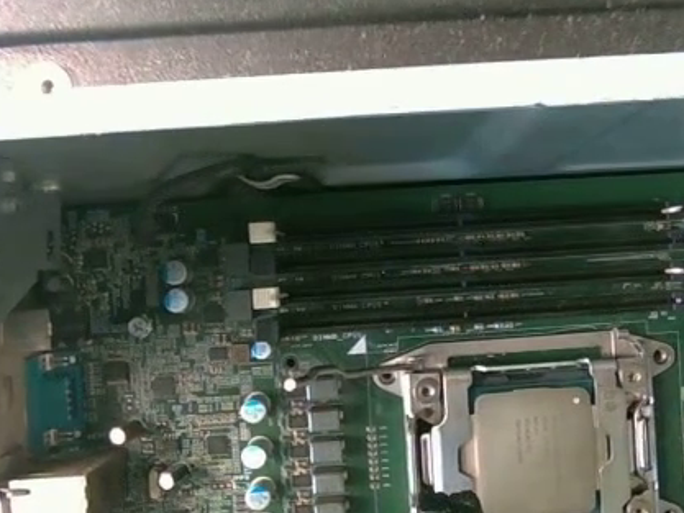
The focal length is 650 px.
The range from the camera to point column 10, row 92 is 7 cm.
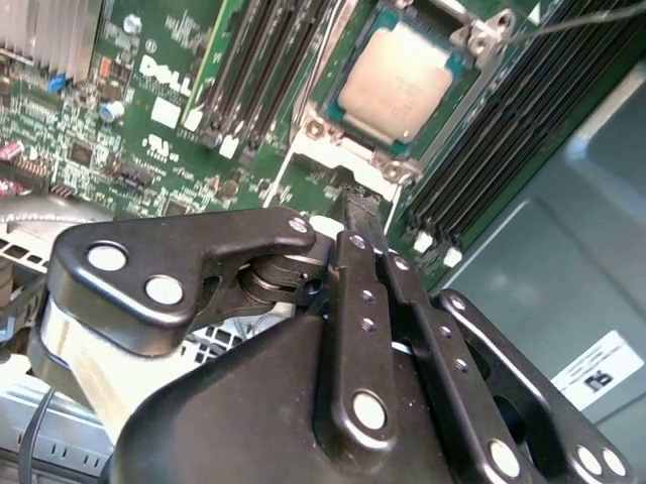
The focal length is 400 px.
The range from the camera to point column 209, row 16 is 18 cm.
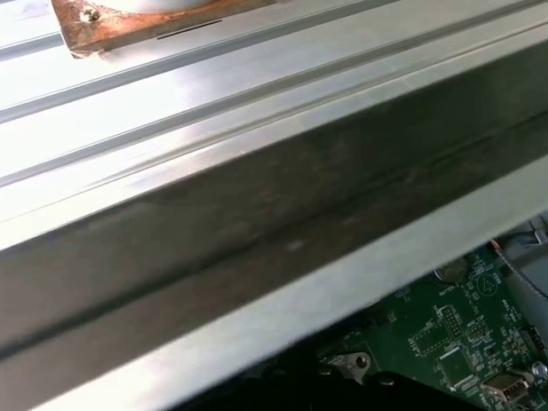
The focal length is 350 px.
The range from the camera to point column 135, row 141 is 21 cm.
